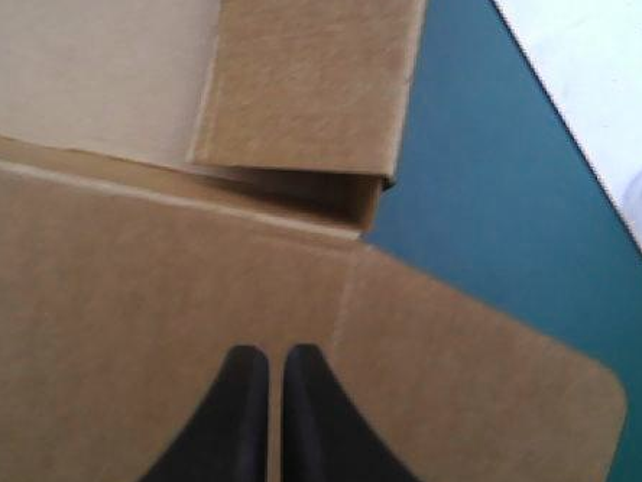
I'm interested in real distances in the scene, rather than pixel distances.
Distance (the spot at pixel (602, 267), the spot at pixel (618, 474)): 91 millimetres
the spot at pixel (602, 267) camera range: 337 millimetres
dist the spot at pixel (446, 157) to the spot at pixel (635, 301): 106 millimetres
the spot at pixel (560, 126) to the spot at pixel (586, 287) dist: 74 millimetres
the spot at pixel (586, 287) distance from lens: 336 millimetres
